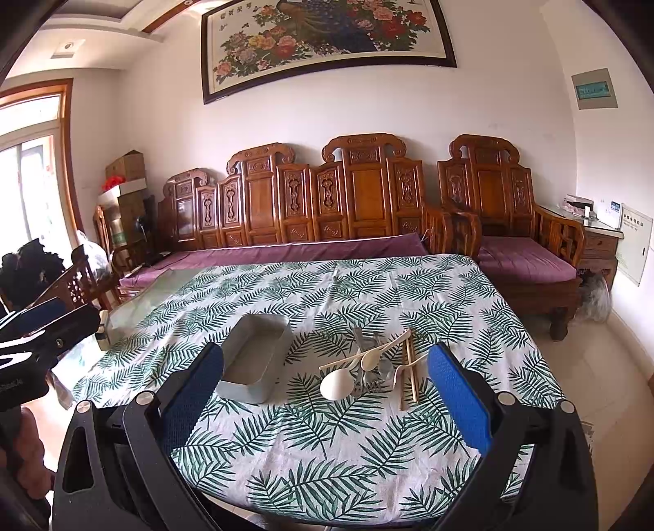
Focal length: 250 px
[INFO] viewer distance to point (x=144, y=135): 5.4 ft
[INFO] point (x=388, y=408) depth (from camera): 1.2 ft
[INFO] Euclidean point (x=388, y=408)–point (x=266, y=206): 5.0 ft
[INFO] more distant: point (x=498, y=220) or point (x=266, y=206): point (x=266, y=206)
[INFO] camera range to point (x=381, y=272): 2.6 ft
[INFO] distant one of point (x=139, y=273), point (x=291, y=317): point (x=139, y=273)
[INFO] point (x=498, y=220) distance from point (x=381, y=272): 3.6 ft
